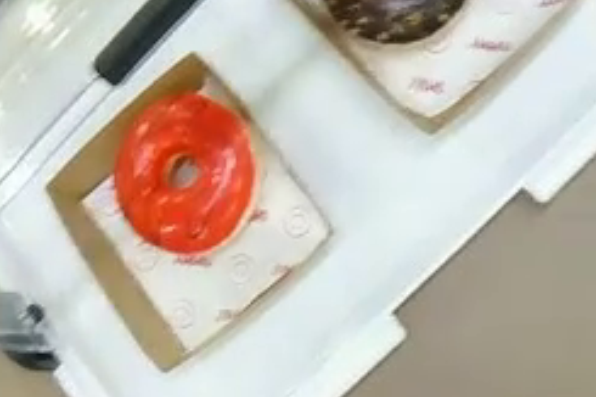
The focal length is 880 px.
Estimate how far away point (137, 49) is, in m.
0.339
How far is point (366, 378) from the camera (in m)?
0.492
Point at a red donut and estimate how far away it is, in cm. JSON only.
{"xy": [183, 157], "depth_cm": 50.6}
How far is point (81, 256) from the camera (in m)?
0.512
